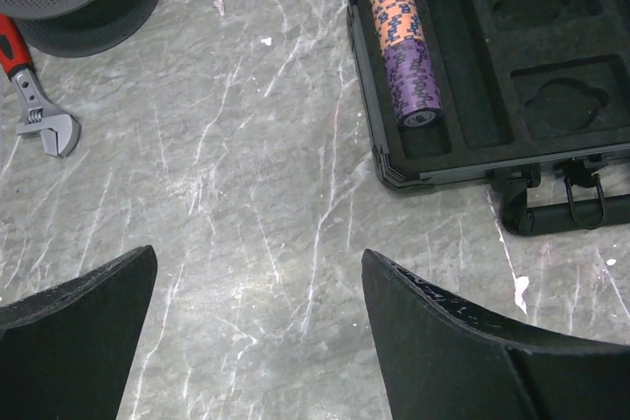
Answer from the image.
The Euclidean distance from the gripper fingertips to the red-handled wrench near (45, 120) is 0.383 m.
Measured against the claw, the tray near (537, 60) lies right.
Only counting the approach direction, the tray is forward of the fingertip plane by 0.232 m.
